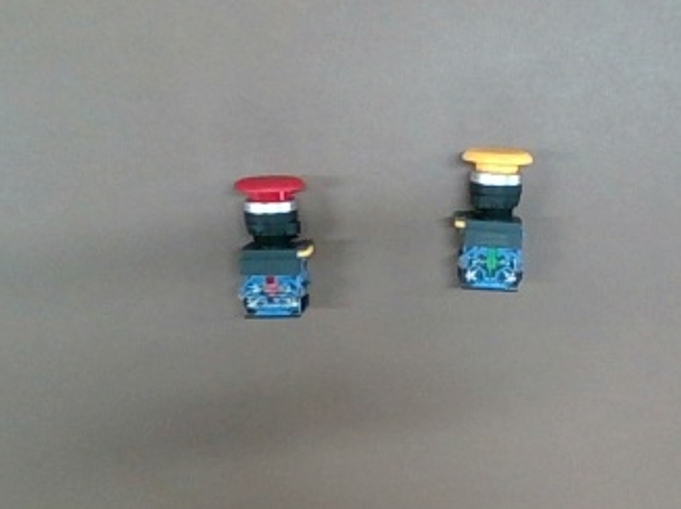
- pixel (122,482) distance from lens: 0.522 metres
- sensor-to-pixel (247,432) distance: 0.507 metres
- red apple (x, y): red apple not found
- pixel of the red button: (270,245)
